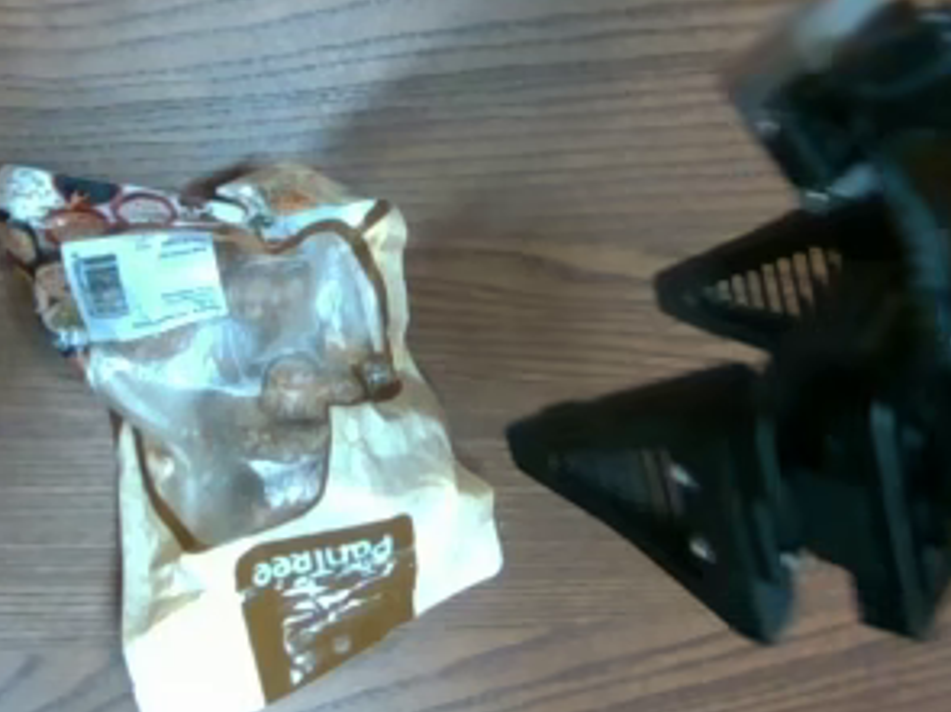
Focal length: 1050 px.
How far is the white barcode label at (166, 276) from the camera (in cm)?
34.8
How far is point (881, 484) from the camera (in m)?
0.212
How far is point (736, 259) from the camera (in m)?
0.309
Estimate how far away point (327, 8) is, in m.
0.397
